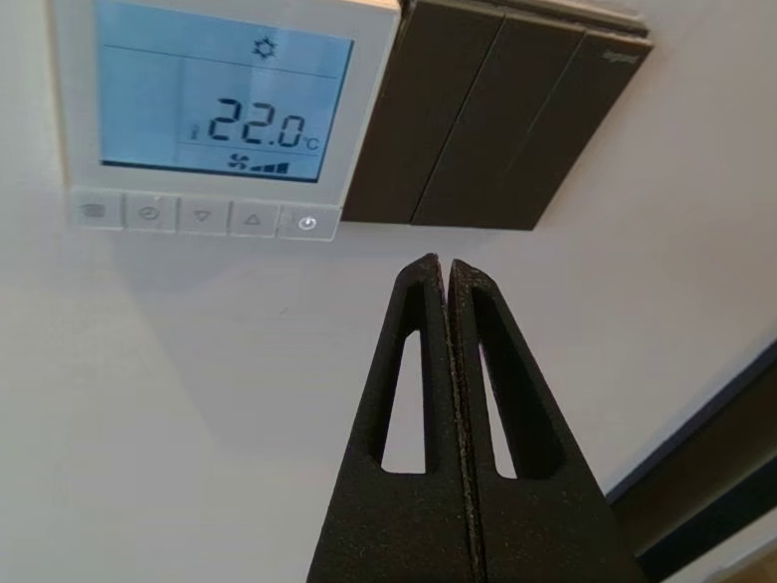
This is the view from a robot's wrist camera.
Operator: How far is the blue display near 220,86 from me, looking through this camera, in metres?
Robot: Somewhere near 0.171 m.
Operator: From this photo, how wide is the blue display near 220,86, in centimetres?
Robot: Close to 6.2 cm.
